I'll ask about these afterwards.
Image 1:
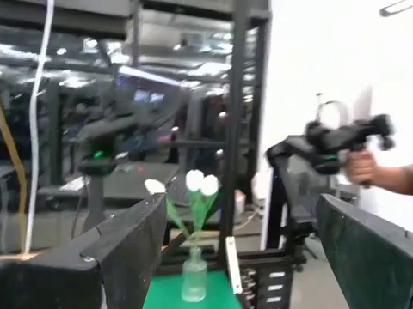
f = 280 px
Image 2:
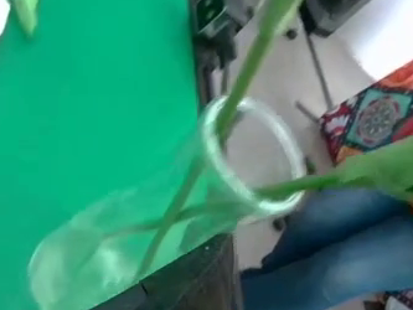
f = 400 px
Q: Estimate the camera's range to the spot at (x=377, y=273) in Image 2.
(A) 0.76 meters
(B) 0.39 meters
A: A
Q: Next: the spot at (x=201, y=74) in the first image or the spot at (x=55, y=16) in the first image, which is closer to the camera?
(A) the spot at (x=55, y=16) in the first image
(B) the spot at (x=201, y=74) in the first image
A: A
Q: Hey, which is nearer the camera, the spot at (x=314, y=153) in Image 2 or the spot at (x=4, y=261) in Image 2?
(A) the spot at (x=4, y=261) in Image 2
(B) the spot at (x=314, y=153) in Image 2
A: A
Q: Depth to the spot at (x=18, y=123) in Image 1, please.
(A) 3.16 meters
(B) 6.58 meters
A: A
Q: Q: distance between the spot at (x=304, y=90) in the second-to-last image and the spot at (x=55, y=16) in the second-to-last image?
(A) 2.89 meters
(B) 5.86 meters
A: A
